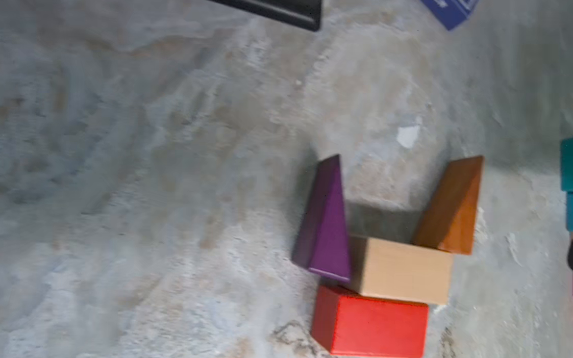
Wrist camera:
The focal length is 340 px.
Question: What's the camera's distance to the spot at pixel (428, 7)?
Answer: The range from the camera to the spot at pixel (428, 7) is 229 mm.

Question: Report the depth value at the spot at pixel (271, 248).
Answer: From the lens, the spot at pixel (271, 248) is about 191 mm away.

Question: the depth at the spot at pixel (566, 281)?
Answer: From the lens, the spot at pixel (566, 281) is about 257 mm away.

